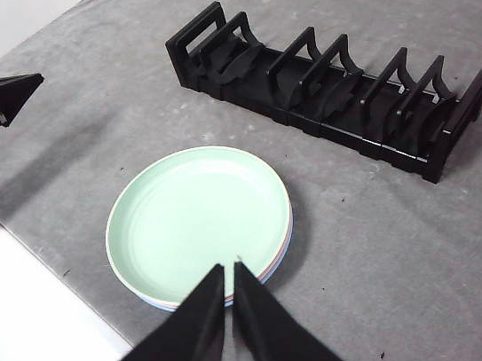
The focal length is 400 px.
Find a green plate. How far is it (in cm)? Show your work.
Pixel: (200, 222)
Endpoints: (105, 237), (292, 217)
Apparent size = √((292 - 105)² + (237 - 217)²) = 188 px
True size ≈ 20.4 cm
Distance from the camera = focal length × true size / apparent size = 400 × 20.4 / 188 = 43.4 cm
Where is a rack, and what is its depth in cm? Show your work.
Pixel: (327, 85)
Endpoints: (170, 59), (469, 122)
Apparent size = √((469 - 170)² + (122 - 59)²) = 306 px
True size ≈ 40.6 cm
Distance from the camera = focal length × true size / apparent size = 400 × 40.6 / 306 = 53.1 cm
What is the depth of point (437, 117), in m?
0.468
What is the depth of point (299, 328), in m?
0.084
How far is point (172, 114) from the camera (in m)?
0.602
